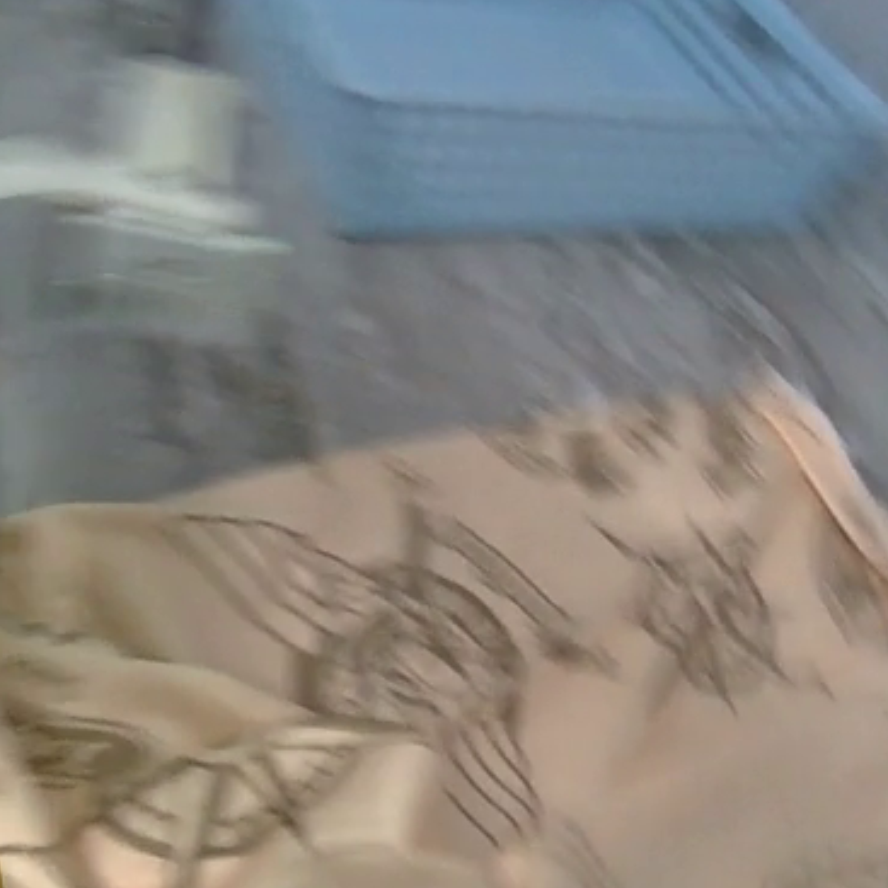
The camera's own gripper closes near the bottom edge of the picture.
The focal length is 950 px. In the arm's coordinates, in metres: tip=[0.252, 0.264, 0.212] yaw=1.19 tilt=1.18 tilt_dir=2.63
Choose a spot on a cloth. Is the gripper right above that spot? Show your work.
Cloth: at (535, 744)
Where the gripper would land: below the picture
Gap right in the picture ≈ 0.085 m
Gap up in the picture ≈ 0.113 m
Picture right, in the arm's axes = (cos(yaw), sin(yaw)) = (cos(1.19), sin(1.19)) = (0.372, 0.928)
Picture up, in the arm's axes = (-sin(yaw), cos(yaw)) = (-0.928, 0.372)
Move = gap right × picture right + gap up × picture up = 0.085 × (0.372, 0.928) + 0.113 × (-0.928, 0.372) = (-0.073, 0.121) m
New position = tip + move = (0.252, 0.264) + (-0.073, 0.121) = (0.179, 0.385) m
Distance to move = √((-0.073)² + 0.121²) = 0.141 m
Lined up (within 0.02 m)? 0.141 ≥ 0.02, so no
